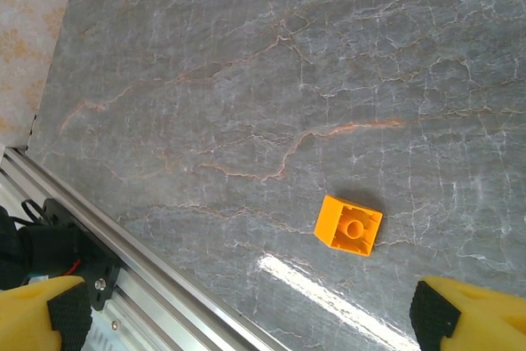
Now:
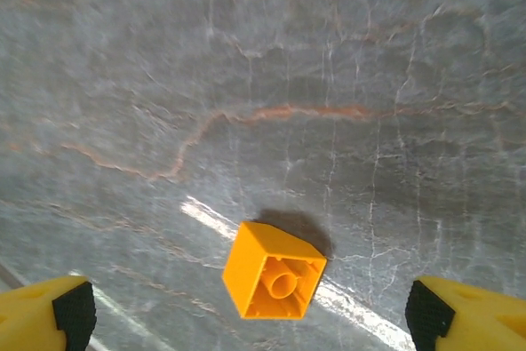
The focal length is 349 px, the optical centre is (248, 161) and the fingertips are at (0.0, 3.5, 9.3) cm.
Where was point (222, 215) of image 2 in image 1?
[312, 197]
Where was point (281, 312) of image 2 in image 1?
[354, 248]
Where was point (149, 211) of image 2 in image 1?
[262, 201]
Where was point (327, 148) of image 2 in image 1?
[378, 146]
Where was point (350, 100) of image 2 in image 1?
[390, 116]
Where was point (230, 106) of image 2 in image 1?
[315, 127]
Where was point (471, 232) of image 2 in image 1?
[475, 187]
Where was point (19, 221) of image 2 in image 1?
[169, 219]
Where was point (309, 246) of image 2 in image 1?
[371, 208]
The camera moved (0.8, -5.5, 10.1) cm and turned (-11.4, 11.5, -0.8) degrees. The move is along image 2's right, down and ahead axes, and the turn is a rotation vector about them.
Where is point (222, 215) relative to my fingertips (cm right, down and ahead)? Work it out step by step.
Same point in image 1: (312, 197)
Lens distortion: small
Without the rotation = (312, 197) rotated by (11.4, -11.5, 0.8) degrees = (241, 127)
Shift in y = 127 - 215 = -88 px
Pixels from centre = 127 - 161 = -34 px
Depth = (focal length * move down - pixels from centre * move ahead) / shift = (349 * (-5.5) - (-34) * 10.1) / (-88) = (-1919.5 - (-343.4)) / (-88) = -1576.1 / (-88) = 17.9 cm
Right of the camera = (x - centre x) * depth / focal length = (222 - 248) * 17.9 / 349 = -1.3 cm
Down from the camera = (y - centre y) * depth / focal length = (215 - 161) * 17.9 / 349 = 2.8 cm
From the fingertips = (right, down, depth) - fingertips = (-1.3, 2.8, 17.9) - (0.0, 3.5, 9.3) = (-1.3, -0.7, 8.6) cm
Between the fingers? no
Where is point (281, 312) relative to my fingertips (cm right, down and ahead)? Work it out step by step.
Same point in image 1: (354, 248)
Lens distortion: small
Without the rotation = (354, 248) rotated by (11.4, -11.5, 0.8) degrees = (278, 176)
Shift in y = 176 - 312 = -136 px
Pixels from centre = 176 - 161 = 15 px
Depth = (focal length * move down - pixels from centre * move ahead) / shift = (349 * (-5.5) - 15 * 10.1) / (-136) = (-1919.5 - 151.5) / (-136) = -2071 / (-136) = 15.2 cm
Right of the camera = (x - centre x) * depth / focal length = (281 - 248) * 15.2 / 349 = 1.4 cm
Down from the camera = (y - centre y) * depth / focal length = (312 - 161) * 15.2 / 349 = 6.6 cm
From the fingertips = (right, down, depth) - fingertips = (1.4, 6.6, 15.2) - (0.0, 3.5, 9.3) = (1.4, 3.1, 5.9) cm
Between the fingers? no
